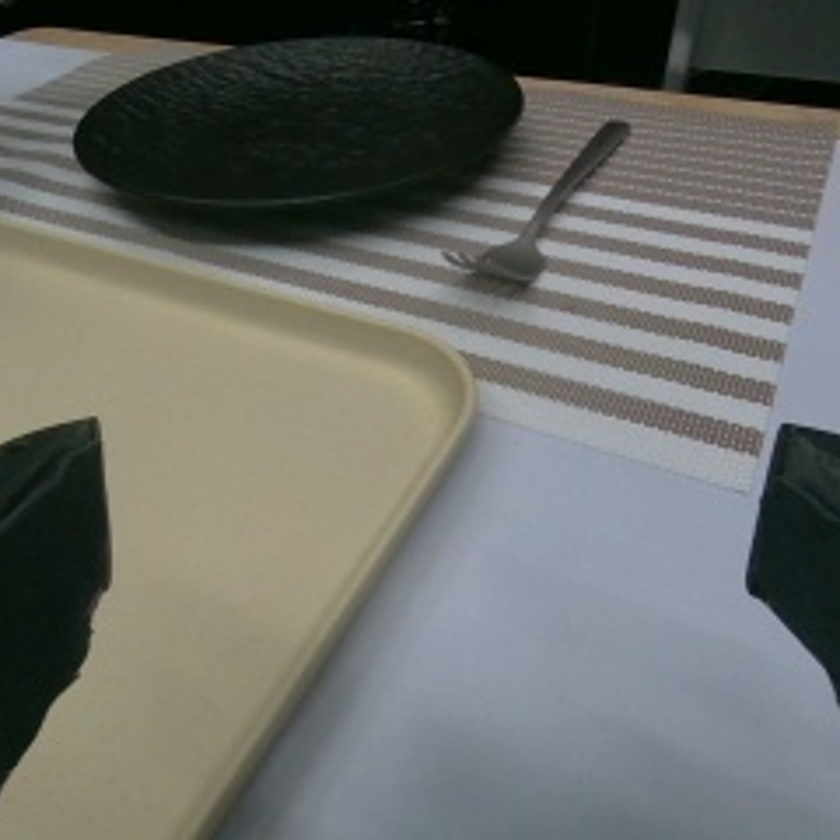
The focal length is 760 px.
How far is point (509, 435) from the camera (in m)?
0.215
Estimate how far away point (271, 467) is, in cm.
20.8
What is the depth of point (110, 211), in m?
0.339
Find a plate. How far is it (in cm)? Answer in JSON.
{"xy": [302, 117], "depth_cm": 38.4}
